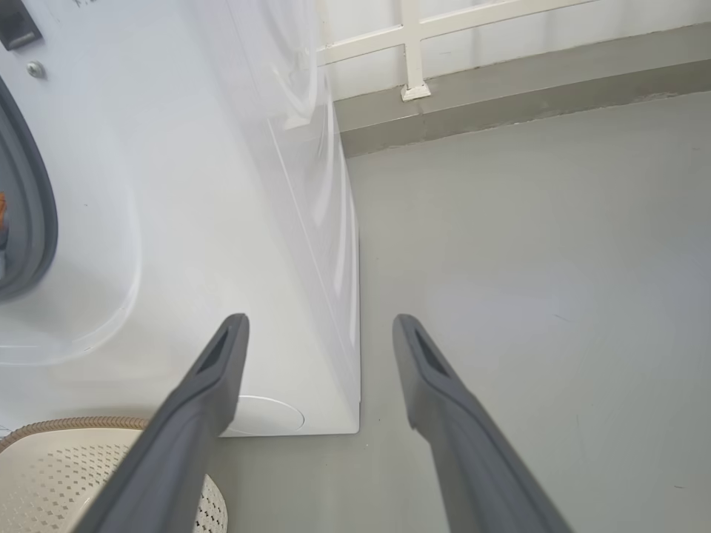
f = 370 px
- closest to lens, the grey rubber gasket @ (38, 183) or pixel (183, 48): Pixel (183, 48)
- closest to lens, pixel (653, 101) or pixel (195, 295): Pixel (195, 295)
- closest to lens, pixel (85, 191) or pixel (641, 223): Pixel (85, 191)
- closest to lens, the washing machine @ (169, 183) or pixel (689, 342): The washing machine @ (169, 183)
